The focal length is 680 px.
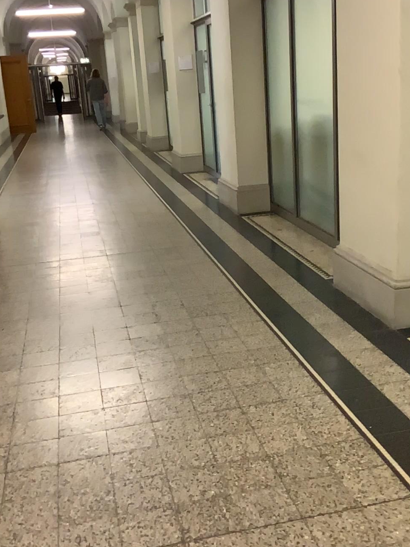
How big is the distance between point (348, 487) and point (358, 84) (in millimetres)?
2394

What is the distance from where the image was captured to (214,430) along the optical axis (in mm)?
2862

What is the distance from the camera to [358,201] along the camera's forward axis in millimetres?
4195

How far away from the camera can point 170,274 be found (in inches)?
196

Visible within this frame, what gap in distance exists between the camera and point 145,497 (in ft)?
8.04

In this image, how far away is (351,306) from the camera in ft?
13.8

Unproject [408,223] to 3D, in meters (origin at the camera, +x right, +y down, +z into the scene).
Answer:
(1.11, -0.27, 3.68)

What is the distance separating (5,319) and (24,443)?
1.65 metres

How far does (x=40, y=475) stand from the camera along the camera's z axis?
104 inches

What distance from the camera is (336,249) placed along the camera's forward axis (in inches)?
184

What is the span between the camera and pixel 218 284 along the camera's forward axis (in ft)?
15.5

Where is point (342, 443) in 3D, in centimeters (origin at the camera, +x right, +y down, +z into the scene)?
(54, 67, 270)

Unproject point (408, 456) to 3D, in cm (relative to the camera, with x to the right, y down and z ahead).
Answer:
(77, 69, 257)

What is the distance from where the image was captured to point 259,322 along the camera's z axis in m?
4.02

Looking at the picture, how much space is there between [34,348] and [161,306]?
2.90 ft

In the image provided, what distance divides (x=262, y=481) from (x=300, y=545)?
36cm
